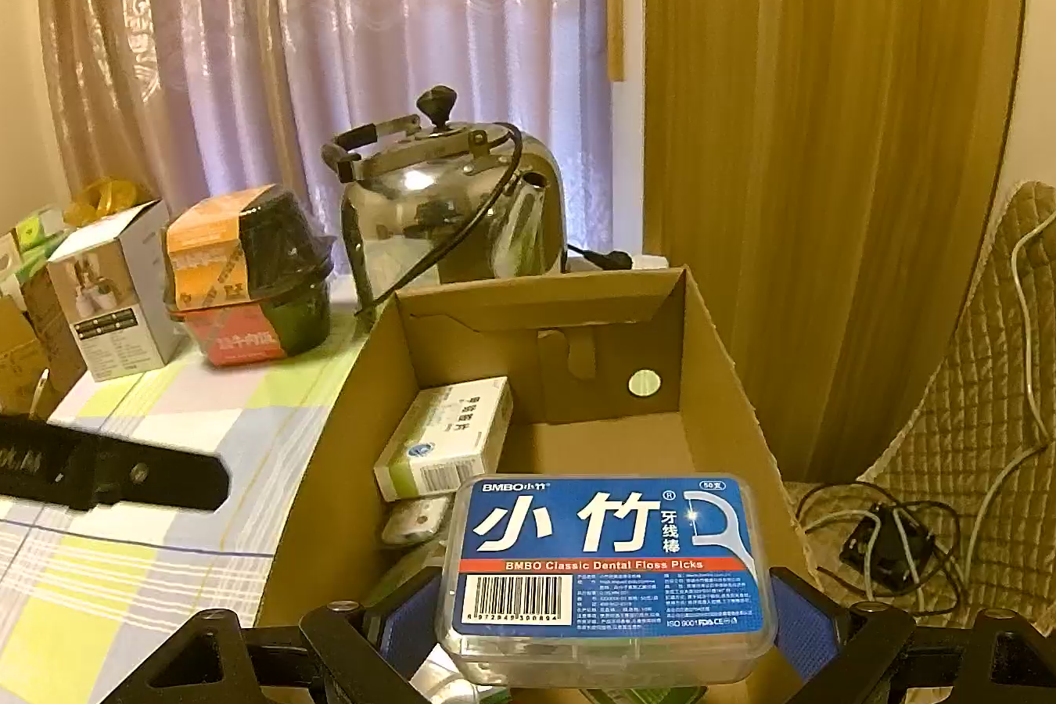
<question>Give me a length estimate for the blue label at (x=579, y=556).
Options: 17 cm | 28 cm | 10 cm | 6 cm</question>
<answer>6 cm</answer>
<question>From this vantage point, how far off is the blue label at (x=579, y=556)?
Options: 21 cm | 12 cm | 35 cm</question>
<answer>12 cm</answer>
